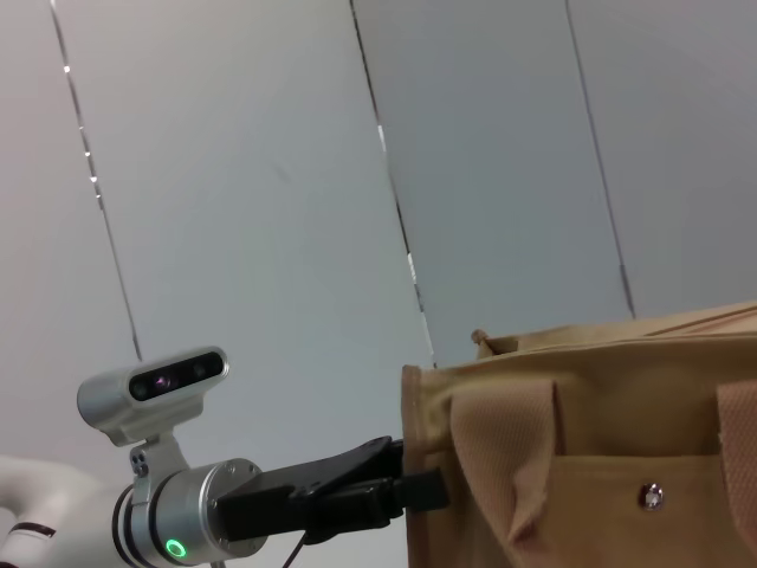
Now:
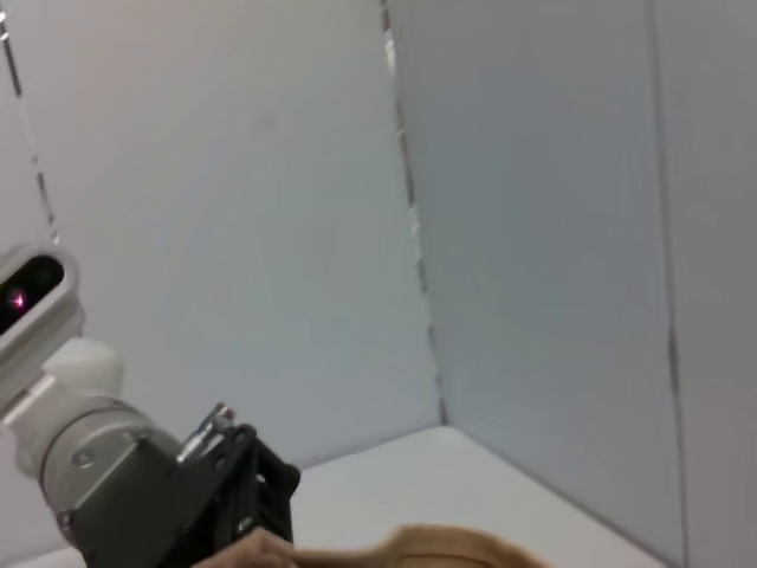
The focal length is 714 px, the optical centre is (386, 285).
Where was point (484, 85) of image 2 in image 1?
[458, 135]
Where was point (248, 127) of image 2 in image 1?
[273, 194]
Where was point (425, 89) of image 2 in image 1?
[411, 153]
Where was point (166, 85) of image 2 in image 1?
[208, 165]
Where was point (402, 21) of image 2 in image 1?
[387, 107]
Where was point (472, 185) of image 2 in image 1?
[458, 216]
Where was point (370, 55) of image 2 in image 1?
[364, 136]
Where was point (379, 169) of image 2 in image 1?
[379, 225]
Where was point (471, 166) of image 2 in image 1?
[455, 201]
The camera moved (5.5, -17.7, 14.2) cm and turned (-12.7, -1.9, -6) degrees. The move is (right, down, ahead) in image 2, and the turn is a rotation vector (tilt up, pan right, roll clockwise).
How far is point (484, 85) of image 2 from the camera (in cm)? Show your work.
Same point in image 1: (458, 135)
Lens distortion: small
Corrected for the turn = (458, 135) rotated by (12.7, 1.9, 6) degrees = (514, -32)
Disparity in y = -32 - 85 = -117 px
Pixels from centre = -32 - 285 = -317 px
Depth = (focal length × move down - pixels from centre × move ahead) / disparity = (714 × (-17.7) - (-317) × 14.2) / (-117) = (-12637.8 - (-4501.4)) / (-117) = -8136.4 / (-117) = 69.5 cm
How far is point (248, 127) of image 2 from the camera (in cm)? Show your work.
Same point in image 1: (273, 194)
Lens distortion: small
Corrected for the turn = (273, 194) rotated by (12.7, 1.9, 6) degrees = (311, 16)
Disparity in y = 16 - 127 = -111 px
Pixels from centre = 16 - 285 = -269 px
Depth = (focal length × move down - pixels from centre × move ahead) / disparity = (714 × (-17.7) - (-269) × 14.2) / (-111) = (-12637.8 - (-3819.8)) / (-111) = -8818 / (-111) = 79.4 cm
